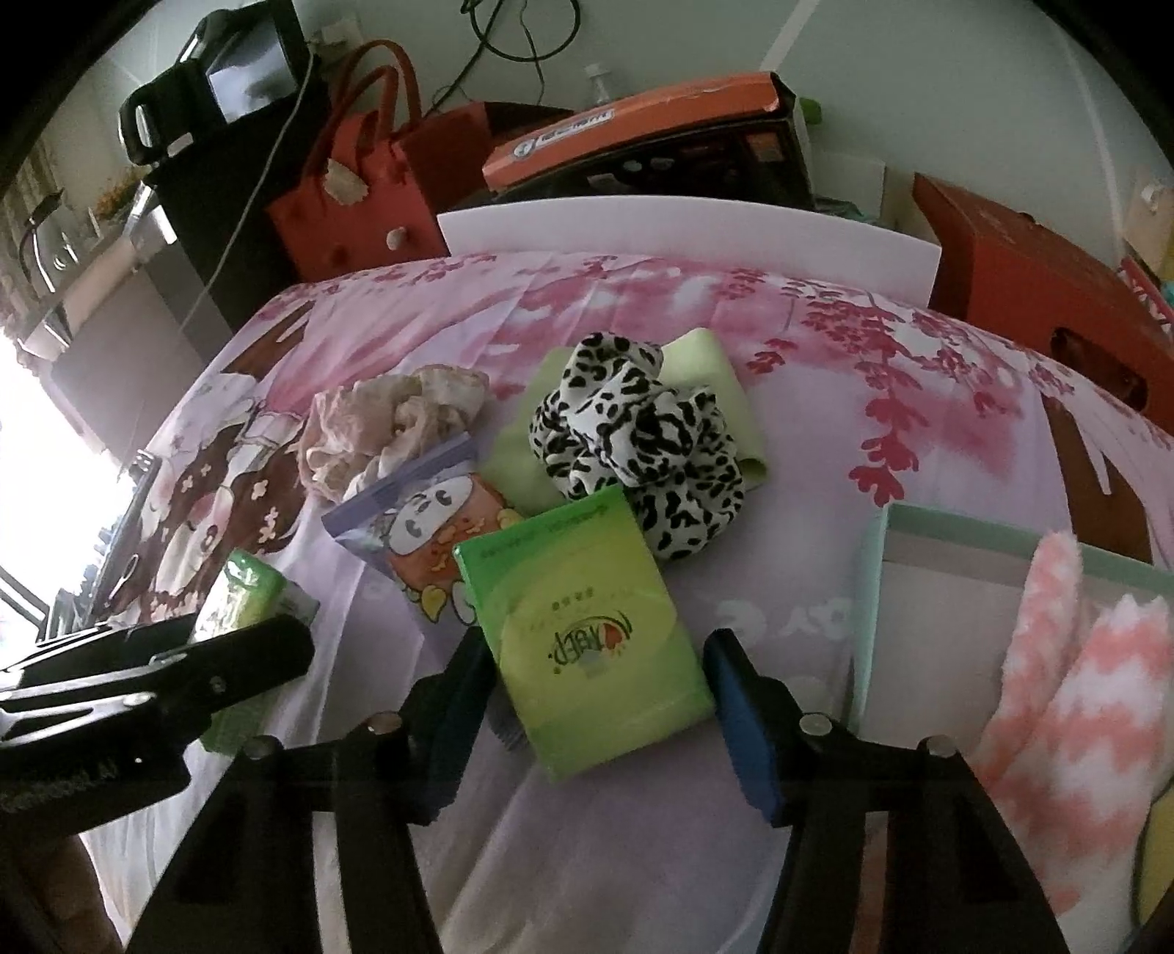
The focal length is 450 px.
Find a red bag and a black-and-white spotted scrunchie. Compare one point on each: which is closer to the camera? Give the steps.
Red bag: at (422, 166), depth ≈ 29.5 cm
Black-and-white spotted scrunchie: at (613, 425), depth ≈ 11.6 cm
Comparison: 11.6 < 29.5
Answer: black-and-white spotted scrunchie
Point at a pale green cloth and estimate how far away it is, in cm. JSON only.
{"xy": [695, 359], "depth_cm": 17.4}
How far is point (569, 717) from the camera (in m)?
0.096
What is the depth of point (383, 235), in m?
0.379
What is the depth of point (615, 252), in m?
0.296
